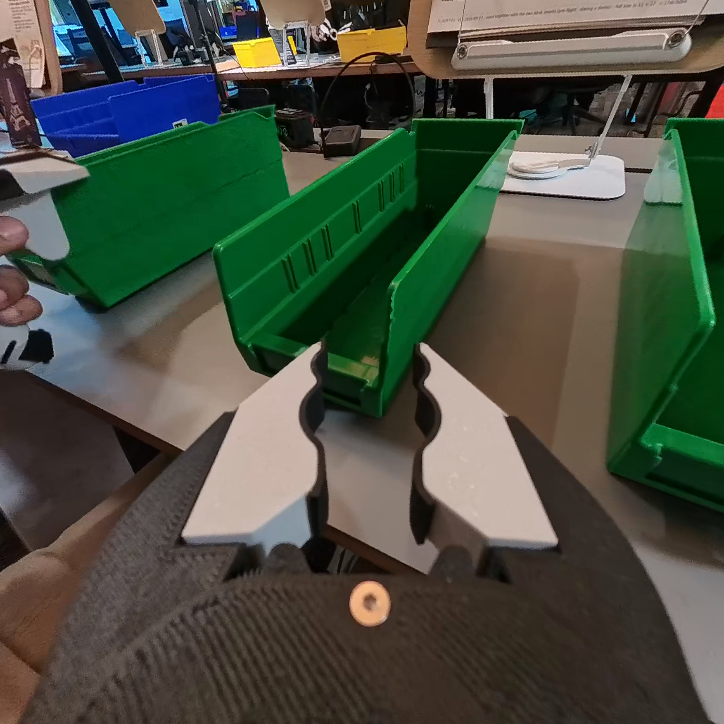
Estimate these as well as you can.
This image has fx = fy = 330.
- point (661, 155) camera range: 25.8 cm
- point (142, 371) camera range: 26.8 cm
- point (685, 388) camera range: 20.5 cm
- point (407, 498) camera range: 17.6 cm
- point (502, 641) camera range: 4.4 cm
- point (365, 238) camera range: 29.3 cm
